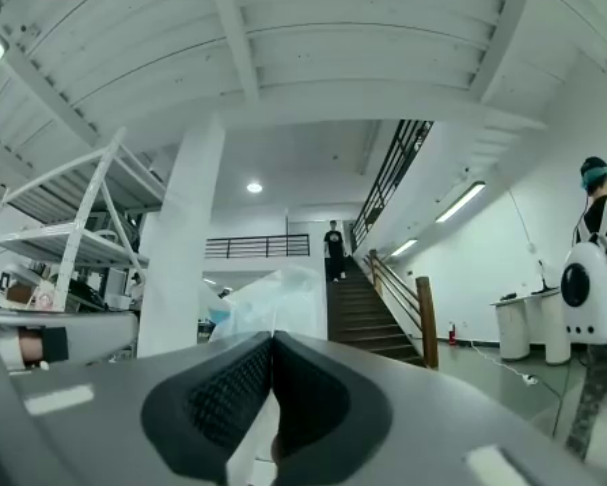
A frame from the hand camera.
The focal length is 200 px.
Estimate depth: the spot at pixel (416, 349).
A: 14.9 ft
B: 9.0 ft
C: 5.4 ft
D: 24.6 ft
B
How far does the camera sit from the spot at pixel (231, 65)?
A: 2.1 ft
B: 7.7 ft
C: 4.1 ft
C
The spot at pixel (444, 181) closer than the spot at pixel (340, 183)?
A: Yes
B: No
A
For the spot at pixel (387, 211) and the spot at pixel (144, 185), which is farther from the camera?
A: the spot at pixel (144, 185)
B: the spot at pixel (387, 211)
B
